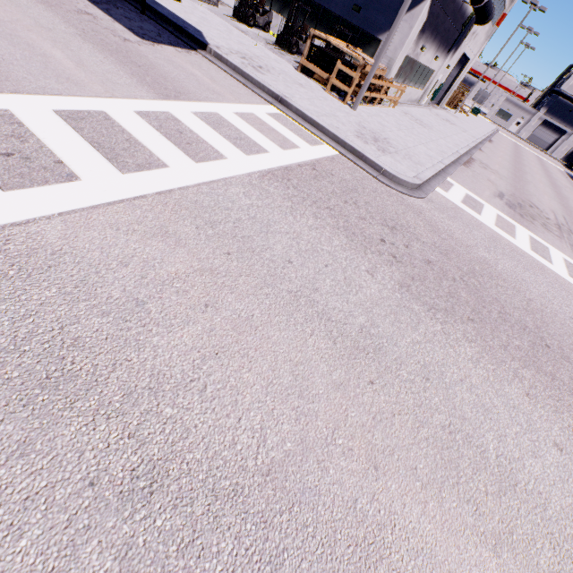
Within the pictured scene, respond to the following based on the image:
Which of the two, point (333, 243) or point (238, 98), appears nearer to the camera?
point (333, 243)

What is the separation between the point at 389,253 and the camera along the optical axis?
583 centimetres

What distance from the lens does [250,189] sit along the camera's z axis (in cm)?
542

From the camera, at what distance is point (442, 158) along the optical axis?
13.1 m

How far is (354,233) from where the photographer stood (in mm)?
5855

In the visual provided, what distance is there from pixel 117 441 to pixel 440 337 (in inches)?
178

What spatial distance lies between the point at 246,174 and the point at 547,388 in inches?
261

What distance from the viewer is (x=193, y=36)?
1042 cm

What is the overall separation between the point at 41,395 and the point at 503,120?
3454 inches

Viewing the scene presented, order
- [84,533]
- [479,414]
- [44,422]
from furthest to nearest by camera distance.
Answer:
[479,414], [44,422], [84,533]

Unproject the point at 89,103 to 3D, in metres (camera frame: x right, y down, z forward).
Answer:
(-3.60, -3.36, 5.25)

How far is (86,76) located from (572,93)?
281 feet

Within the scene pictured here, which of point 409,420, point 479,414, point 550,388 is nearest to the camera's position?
point 409,420

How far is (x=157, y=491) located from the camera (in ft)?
6.92

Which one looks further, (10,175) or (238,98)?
(238,98)

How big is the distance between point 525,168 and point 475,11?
1392 cm

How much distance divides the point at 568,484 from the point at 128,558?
198 inches

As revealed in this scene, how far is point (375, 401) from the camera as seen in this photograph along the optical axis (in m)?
3.36

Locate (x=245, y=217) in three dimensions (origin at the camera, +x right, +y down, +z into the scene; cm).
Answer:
(-68, -116, 478)

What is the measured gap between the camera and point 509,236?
392 inches

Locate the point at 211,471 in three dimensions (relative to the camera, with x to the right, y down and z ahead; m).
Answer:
(-0.60, 1.49, 2.32)

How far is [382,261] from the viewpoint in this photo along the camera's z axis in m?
5.53
